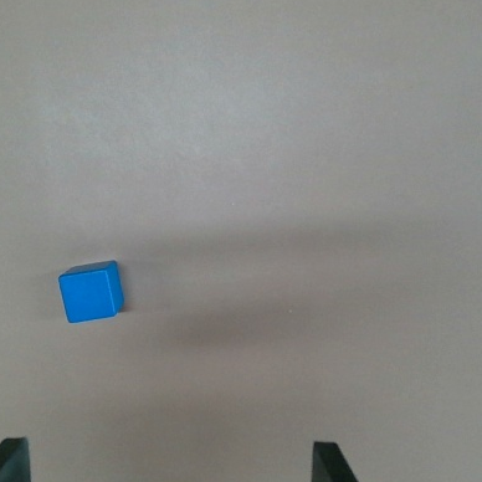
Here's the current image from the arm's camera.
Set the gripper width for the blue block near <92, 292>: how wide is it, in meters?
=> Something like 0.060 m.
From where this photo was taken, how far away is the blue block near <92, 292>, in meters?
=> I'd estimate 0.475 m.
